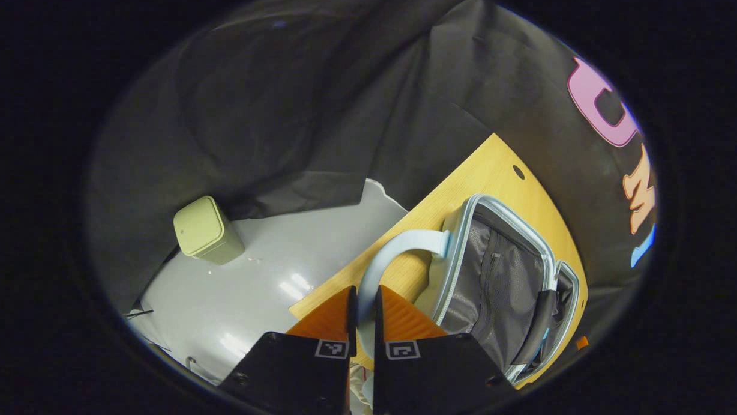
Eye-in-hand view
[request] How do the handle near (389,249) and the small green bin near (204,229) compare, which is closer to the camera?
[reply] handle
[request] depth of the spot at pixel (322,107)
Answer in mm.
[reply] 475
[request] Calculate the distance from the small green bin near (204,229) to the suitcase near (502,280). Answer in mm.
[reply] 761
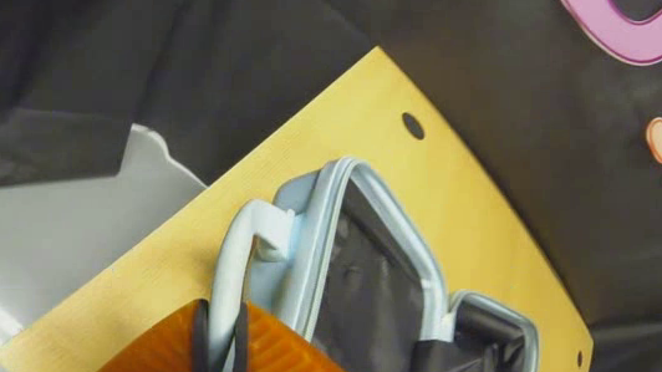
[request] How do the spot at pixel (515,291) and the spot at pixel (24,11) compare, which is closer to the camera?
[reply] spot at pixel (24,11)
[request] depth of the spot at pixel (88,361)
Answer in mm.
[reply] 187
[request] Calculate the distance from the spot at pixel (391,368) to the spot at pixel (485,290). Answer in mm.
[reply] 340
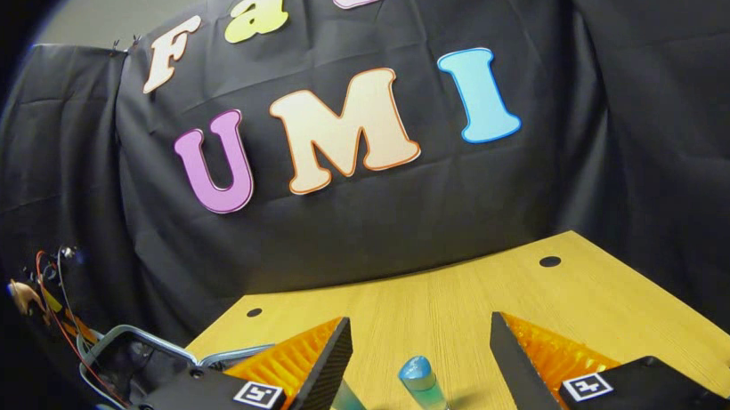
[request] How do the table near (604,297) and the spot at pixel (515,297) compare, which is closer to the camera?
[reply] table near (604,297)
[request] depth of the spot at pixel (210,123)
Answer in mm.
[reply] 802
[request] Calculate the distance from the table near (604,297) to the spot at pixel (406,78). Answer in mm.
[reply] 782
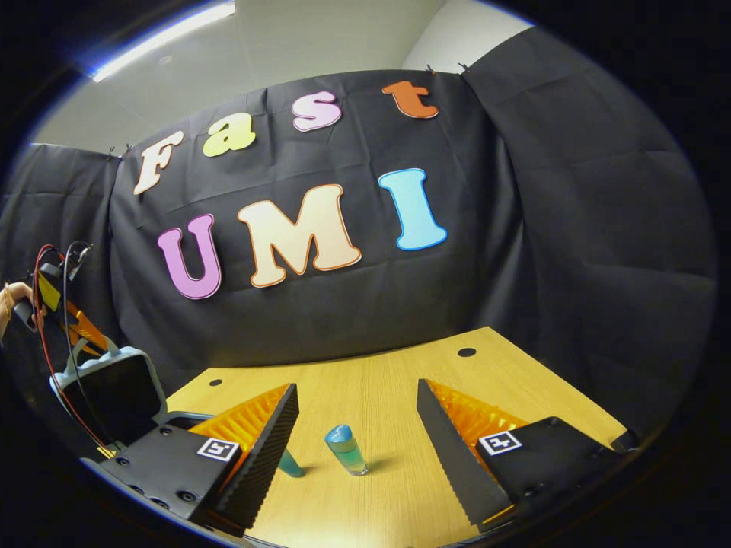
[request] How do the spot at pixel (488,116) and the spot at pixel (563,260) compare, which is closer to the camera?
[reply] spot at pixel (563,260)
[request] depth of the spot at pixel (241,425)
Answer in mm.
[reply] 84
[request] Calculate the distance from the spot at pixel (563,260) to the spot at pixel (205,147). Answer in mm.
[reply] 1494
